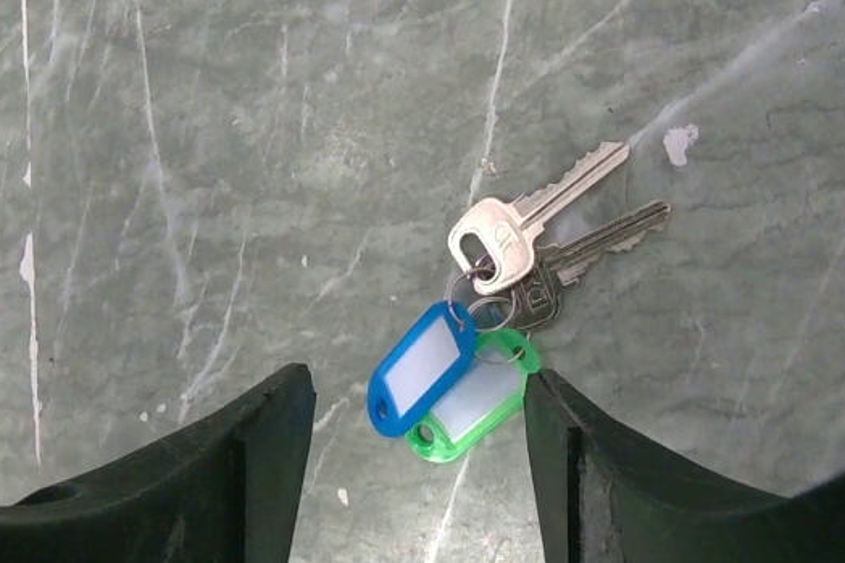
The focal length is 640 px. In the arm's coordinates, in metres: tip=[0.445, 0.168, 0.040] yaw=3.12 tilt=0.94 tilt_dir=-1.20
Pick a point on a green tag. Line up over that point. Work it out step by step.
Green tag: pixel (486, 396)
Where the gripper would land: (470, 362)
Error right in the picture ~ 0.001 m
Error up in the picture ~ -0.010 m
Picture right, in the arm's axes = (cos(yaw), sin(yaw)) = (cos(3.12), sin(3.12)) = (-1.000, 0.022)
Picture up, in the arm's axes = (-sin(yaw), cos(yaw)) = (-0.022, -1.000)
Move = error right * picture right + error up * picture up = 0.001 * (-1.000, 0.022) + (-0.010) * (-0.022, -1.000) = (-0.001, 0.010) m
New position = tip + move = (0.445, 0.168) + (-0.001, 0.010) = (0.444, 0.178) m
Length of the move = sqrt((-0.001)**2 + 0.010**2) = 0.010 m
Lined up to begin with (within 0.02 m)? 0.010 < 0.02, so yes
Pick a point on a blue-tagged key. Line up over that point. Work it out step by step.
Blue-tagged key: pixel (432, 355)
Where the gripper would land: (470, 362)
Error right in the picture ~ -0.011 m
Error up in the picture ~ 0.001 m
Picture right, in the arm's axes = (cos(yaw), sin(yaw)) = (cos(3.12), sin(3.12)) = (-1.000, 0.022)
Picture up, in the arm's axes = (-sin(yaw), cos(yaw)) = (-0.022, -1.000)
Move = error right * picture right + error up * picture up = -0.011 * (-1.000, 0.022) + 0.001 * (-0.022, -1.000) = (0.011, -0.001) m
New position = tip + move = (0.445, 0.168) + (0.011, -0.001) = (0.456, 0.167) m
Length of the move = sqrt(0.011**2 + (-0.001)**2) = 0.011 m
Lined up to begin with (within 0.02 m)? 0.011 < 0.02, so yes
